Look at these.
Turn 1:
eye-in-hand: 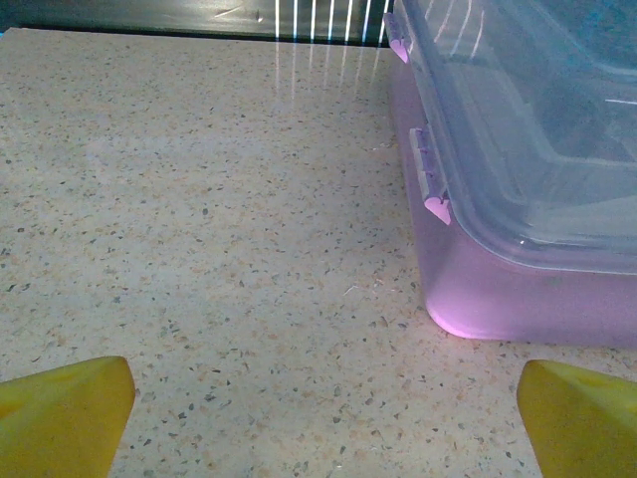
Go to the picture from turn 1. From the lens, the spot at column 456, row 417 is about 162 millimeters away.
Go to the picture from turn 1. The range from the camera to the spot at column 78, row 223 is 218 millimeters.
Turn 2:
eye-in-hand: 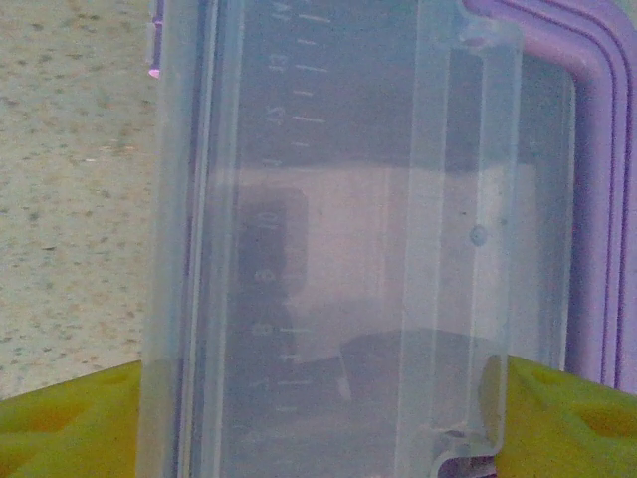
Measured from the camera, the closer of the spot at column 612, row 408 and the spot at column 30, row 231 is the spot at column 612, row 408.
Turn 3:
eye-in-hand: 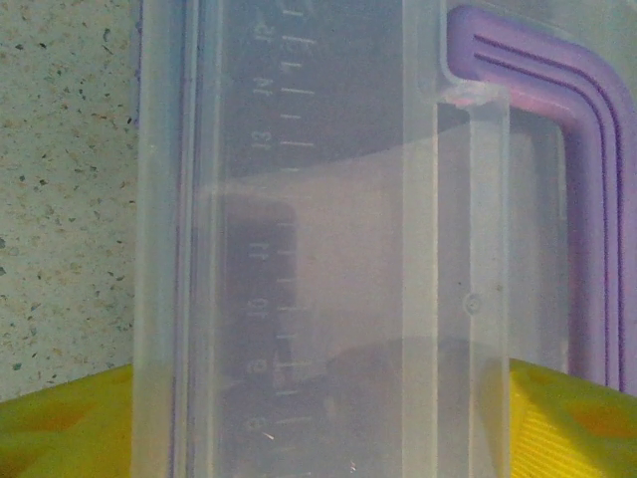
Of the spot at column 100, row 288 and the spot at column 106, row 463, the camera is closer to the spot at column 106, row 463.
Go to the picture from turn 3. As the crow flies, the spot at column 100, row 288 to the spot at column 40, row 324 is 26 millimeters.
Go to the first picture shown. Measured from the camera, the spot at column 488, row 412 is 165 millimeters away.
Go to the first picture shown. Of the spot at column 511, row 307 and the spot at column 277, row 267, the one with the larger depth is the spot at column 277, row 267.
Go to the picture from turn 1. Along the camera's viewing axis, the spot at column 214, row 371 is 168 millimeters out.
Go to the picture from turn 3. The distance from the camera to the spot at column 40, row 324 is 161 millimeters.
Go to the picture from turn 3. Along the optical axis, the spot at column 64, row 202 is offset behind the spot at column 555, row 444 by 105 millimeters.
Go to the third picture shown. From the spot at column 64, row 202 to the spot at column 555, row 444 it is 187 millimeters.
